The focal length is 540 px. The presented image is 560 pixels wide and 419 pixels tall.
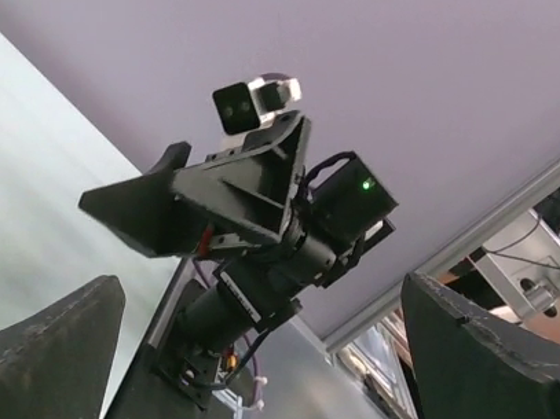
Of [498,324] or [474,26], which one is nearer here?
[498,324]

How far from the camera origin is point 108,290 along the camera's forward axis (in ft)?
0.45

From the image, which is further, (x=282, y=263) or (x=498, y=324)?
(x=282, y=263)

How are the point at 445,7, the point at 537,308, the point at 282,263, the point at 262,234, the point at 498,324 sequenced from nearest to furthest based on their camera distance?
the point at 498,324 → the point at 262,234 → the point at 282,263 → the point at 445,7 → the point at 537,308

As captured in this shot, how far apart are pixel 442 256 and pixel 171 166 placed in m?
0.57

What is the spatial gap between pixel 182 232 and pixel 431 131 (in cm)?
51.3

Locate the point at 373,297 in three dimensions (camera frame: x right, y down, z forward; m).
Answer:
(0.156, 0.148, 0.904)

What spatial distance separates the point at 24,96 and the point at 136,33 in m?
0.19

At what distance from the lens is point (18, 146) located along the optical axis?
0.58 meters

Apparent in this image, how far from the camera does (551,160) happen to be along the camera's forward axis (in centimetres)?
82.1

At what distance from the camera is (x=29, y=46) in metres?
0.79

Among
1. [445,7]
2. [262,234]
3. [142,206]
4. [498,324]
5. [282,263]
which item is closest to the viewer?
[498,324]

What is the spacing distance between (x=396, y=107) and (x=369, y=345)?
568 mm

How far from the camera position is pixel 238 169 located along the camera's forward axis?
34.5 centimetres

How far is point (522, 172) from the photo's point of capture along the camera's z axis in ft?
2.72

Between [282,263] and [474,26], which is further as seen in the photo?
[474,26]

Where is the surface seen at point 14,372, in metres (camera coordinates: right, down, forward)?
(-0.043, 0.027, 0.085)

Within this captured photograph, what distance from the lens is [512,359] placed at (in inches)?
3.43

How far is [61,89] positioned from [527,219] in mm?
809

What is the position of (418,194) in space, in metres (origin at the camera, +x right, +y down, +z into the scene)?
(0.216, -0.023, 0.844)

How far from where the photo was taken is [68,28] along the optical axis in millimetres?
777

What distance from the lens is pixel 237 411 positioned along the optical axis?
22.02 inches

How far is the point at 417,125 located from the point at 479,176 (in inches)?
5.03
